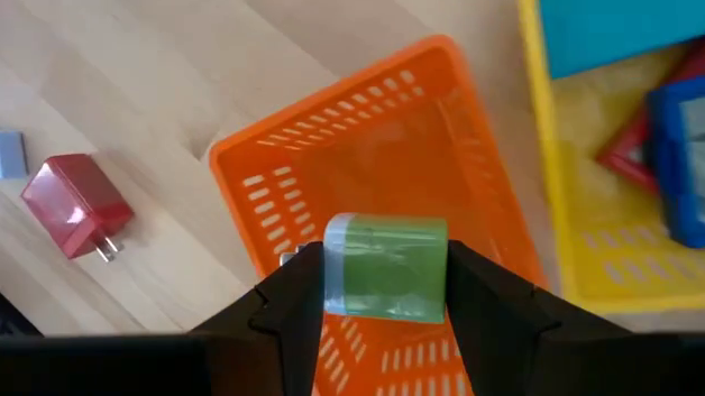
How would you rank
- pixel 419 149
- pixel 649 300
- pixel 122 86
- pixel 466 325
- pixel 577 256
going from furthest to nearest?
pixel 122 86, pixel 419 149, pixel 577 256, pixel 649 300, pixel 466 325

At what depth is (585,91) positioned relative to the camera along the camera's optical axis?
16.3cm

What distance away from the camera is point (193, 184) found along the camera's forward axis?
0.237 meters

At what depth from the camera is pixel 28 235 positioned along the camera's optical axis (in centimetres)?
29.2

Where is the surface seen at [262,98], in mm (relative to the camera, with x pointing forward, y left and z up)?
(211, 52, 58)

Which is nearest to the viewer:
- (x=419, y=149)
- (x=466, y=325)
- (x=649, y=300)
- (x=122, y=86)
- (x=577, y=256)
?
(x=466, y=325)

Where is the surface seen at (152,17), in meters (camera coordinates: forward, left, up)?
(0.220, 0.122, 0.110)

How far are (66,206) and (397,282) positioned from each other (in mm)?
241

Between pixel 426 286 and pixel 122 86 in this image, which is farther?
pixel 122 86

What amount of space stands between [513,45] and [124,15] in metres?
0.229

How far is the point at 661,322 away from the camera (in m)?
0.179

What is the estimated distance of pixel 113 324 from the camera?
28.5 cm

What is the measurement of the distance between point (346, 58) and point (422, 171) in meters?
0.072

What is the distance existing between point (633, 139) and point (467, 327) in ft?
0.403

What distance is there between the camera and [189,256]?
0.250 metres

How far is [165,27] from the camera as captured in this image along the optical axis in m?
0.219

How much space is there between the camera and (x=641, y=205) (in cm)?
16.3

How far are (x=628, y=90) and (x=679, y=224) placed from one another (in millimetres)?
61

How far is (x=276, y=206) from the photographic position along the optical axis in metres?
0.188

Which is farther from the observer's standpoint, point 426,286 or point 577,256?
point 577,256

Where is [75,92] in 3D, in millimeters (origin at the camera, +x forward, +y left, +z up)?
(249, 190, 72)

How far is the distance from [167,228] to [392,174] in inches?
6.34

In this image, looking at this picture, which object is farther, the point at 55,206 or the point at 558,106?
the point at 55,206
